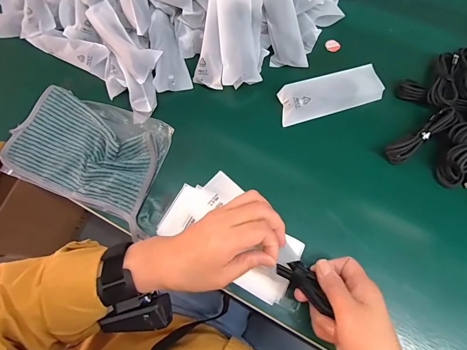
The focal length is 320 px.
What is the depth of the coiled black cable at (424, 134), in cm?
43.8
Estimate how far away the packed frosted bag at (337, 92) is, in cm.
47.2
